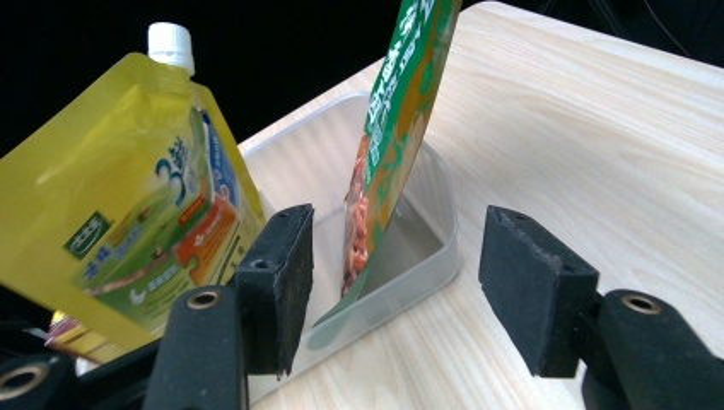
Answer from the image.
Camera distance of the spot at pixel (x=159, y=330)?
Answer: 174 mm.
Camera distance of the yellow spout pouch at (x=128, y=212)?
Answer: 156 mm.
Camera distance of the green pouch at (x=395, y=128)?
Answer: 165 mm.
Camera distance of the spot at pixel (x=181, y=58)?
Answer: 193 mm.
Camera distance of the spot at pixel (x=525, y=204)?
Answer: 279 mm.
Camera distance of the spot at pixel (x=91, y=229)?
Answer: 141 mm.
